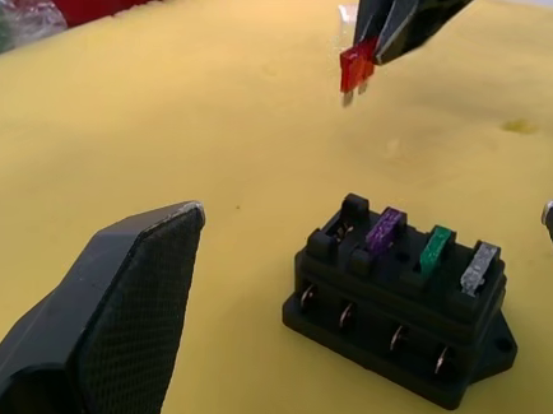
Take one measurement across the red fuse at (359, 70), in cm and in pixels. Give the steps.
Real span ≈ 1.0 cm
Opposite edges: (340, 69), (372, 72)
Span in pixels = √((372 - 340)² + (72 - 69)²) = 32 px
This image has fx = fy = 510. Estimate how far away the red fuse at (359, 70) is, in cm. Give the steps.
Depth = focal length × real span / span in pixels = 510 × 1.0 / 32 = 15.9 cm
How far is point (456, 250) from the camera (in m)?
0.170
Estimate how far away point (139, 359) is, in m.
0.071
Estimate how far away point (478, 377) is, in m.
0.158
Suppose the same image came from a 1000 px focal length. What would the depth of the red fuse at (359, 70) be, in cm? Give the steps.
Depth = focal length × real span / span in pixels = 1000 × 1.0 / 32 = 31.2 cm
